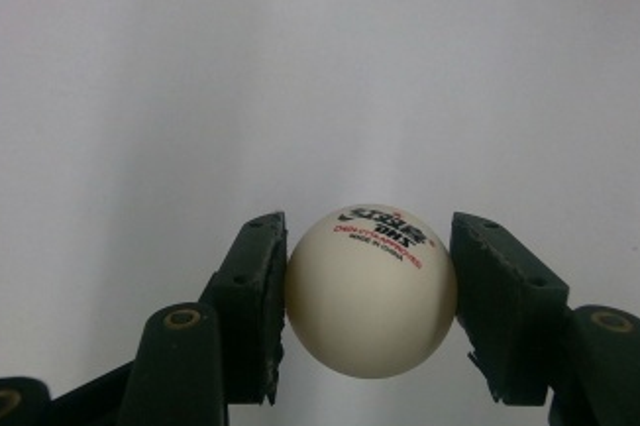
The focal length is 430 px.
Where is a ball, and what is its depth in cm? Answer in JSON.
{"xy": [370, 275], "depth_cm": 7.4}
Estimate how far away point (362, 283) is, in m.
0.074
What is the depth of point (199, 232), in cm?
19.6
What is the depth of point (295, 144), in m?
0.196
